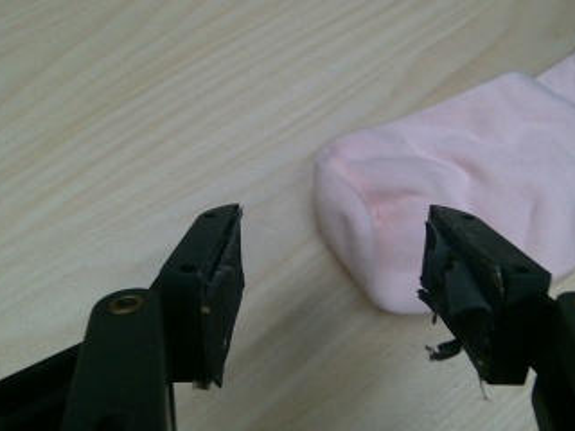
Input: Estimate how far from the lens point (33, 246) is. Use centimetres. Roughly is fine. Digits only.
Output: 14
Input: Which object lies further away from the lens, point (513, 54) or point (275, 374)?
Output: point (513, 54)
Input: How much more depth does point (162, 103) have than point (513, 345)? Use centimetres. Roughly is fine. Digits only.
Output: 9
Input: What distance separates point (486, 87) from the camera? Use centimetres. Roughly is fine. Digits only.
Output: 16
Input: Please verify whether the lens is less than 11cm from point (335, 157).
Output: Nope
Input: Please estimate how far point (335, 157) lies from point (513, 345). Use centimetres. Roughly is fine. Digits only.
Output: 9
